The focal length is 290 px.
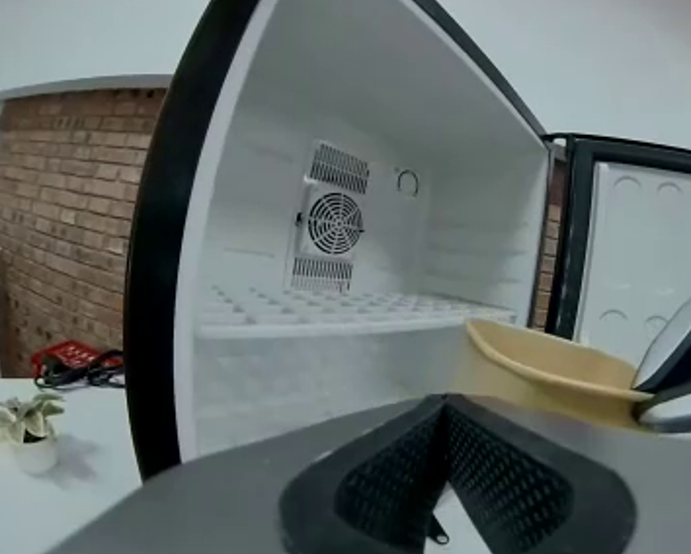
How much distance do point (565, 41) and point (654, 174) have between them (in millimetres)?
610

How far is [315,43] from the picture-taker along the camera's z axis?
221 mm

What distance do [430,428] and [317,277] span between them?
1.048 feet

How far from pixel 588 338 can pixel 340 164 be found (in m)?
0.405

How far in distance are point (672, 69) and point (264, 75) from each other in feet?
3.528

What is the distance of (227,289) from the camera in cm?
33.7

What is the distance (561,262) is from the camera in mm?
301

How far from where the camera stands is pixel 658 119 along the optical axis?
1.377 ft

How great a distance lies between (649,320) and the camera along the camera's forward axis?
24.3 cm

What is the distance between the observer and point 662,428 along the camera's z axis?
96 mm

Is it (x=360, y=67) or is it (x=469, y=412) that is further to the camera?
(x=360, y=67)

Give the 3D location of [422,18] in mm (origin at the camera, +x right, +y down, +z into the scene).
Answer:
(44, -192, 165)

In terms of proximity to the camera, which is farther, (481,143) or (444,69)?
(481,143)

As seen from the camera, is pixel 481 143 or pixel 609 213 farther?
pixel 481 143

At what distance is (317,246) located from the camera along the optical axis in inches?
15.42

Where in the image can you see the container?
(543, 369)

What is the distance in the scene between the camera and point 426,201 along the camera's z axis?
1.579ft

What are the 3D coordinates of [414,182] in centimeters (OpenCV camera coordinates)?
(11.0, -15.8, 46.5)
